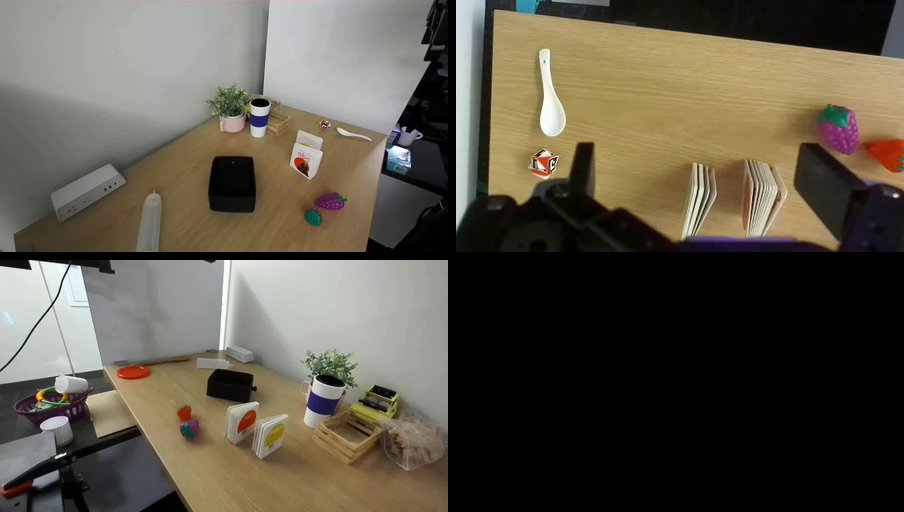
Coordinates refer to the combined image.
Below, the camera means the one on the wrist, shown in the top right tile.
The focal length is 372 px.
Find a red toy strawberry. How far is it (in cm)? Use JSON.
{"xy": [888, 154], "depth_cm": 49.9}
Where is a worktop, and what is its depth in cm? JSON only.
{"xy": [659, 80], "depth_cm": 57.1}
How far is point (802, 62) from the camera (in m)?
0.52
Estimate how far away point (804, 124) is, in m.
0.54
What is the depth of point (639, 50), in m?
0.57
